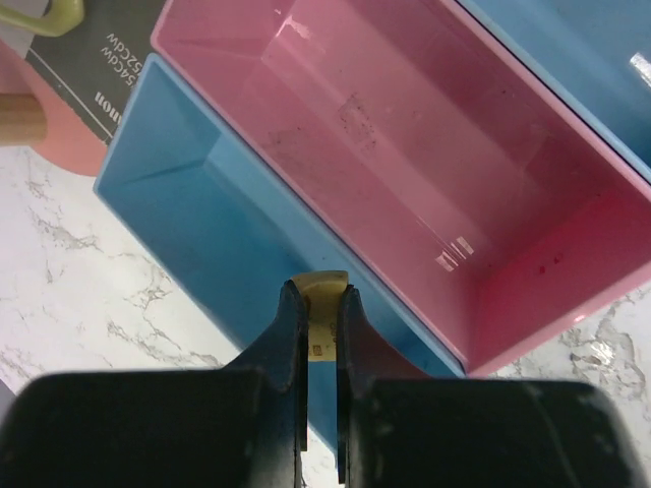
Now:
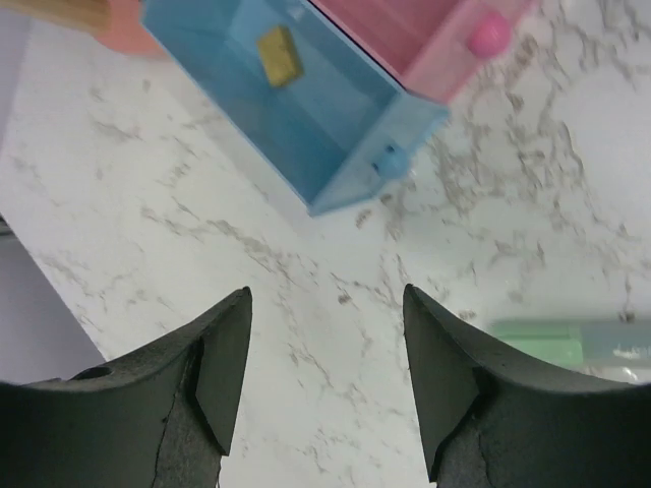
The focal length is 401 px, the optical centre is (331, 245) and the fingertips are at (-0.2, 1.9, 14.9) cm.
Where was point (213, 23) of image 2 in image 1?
[186, 157]
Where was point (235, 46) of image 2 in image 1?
[214, 173]
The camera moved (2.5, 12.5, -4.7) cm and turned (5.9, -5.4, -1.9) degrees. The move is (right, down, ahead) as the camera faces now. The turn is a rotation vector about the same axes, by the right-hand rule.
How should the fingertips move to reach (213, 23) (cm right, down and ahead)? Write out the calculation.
In image 1: (186, 157)
Lens distortion: small
With the camera's turn undone = (186, 157) rotated by (-5.9, 5.4, 1.9) degrees = (232, 197)
Parallax in y = 197 − 23 = 174 px
Pixels from centre = 197 − 245 = -48 px
Depth = (focal length × move down − pixels from centre × move ahead) ÷ parallax = (401 × 12.5 − (-48) × (-4.7)) ÷ 174 = (5012.5 − 225.6) ÷ 174 = 4786.9 ÷ 174 = 27.5 cm
Right of the camera ≈ -8.2 cm
Down from the camera ≈ -15.4 cm
From the fingertips = (right, down, depth) − fingertips = (-8.2, -15.4, 27.5) − (-0.2, 1.9, 14.9) = (-8.0, -17.3, 12.6) cm
Would closing now pinch that exact spot? no
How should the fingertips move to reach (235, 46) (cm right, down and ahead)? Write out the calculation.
In image 1: (214, 173)
Lens distortion: small
With the camera's turn undone = (214, 173) rotated by (-5.9, 5.4, 1.9) degrees = (257, 213)
Parallax in y = 213 − 46 = 167 px
Pixels from centre = 213 − 245 = -32 px
Depth = (focal length × move down − pixels from centre × move ahead) ÷ parallax = (401 × 12.5 − (-32) × (-4.7)) ÷ 167 = (5012.5 − 150.4) ÷ 167 = 4862.1 ÷ 167 = 29.1 cm
Right of the camera ≈ -7.0 cm
Down from the camera ≈ -14.6 cm
From the fingertips = (right, down, depth) − fingertips = (-7.0, -14.6, 29.1) − (-0.2, 1.9, 14.9) = (-6.8, -16.5, 14.2) cm
Would closing now pinch that exact spot? no
